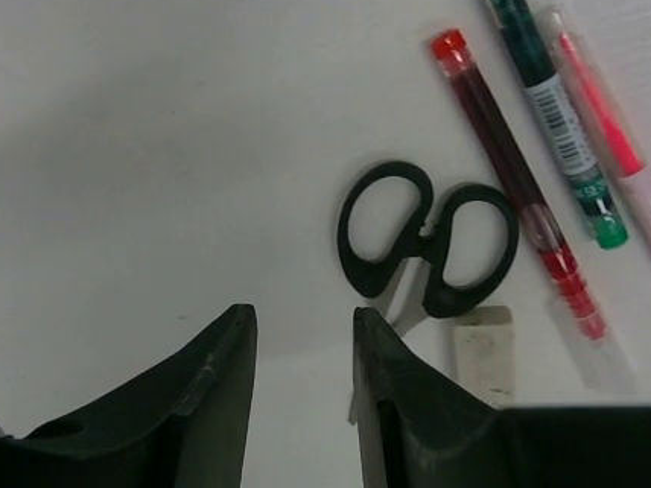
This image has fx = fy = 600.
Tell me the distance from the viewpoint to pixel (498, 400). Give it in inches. Around 8.7 in.
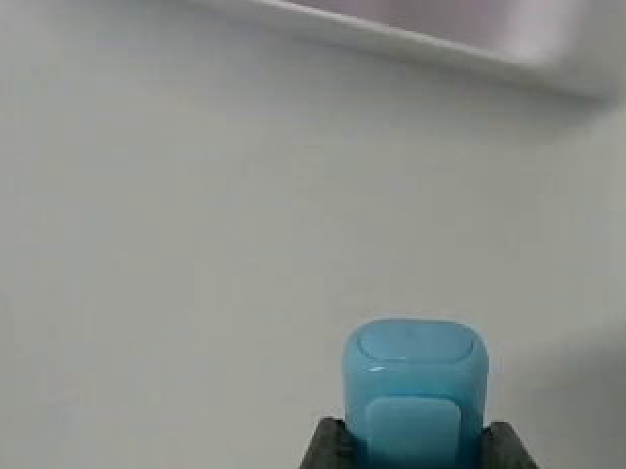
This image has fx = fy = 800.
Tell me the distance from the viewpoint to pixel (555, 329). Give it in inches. Around 11.3 in.
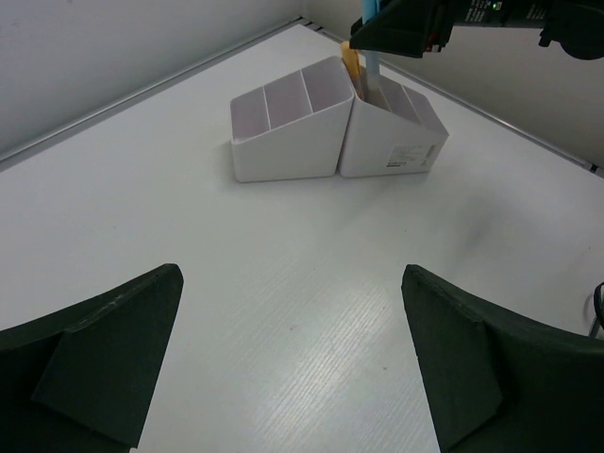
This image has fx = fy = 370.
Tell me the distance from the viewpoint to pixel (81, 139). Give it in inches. Around 21.0 in.
